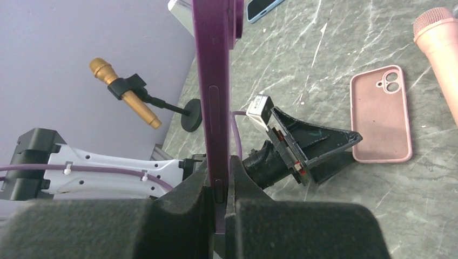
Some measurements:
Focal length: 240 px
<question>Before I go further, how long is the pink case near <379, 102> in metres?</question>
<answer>0.154 m</answer>
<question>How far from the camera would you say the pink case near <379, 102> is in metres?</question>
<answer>0.370 m</answer>
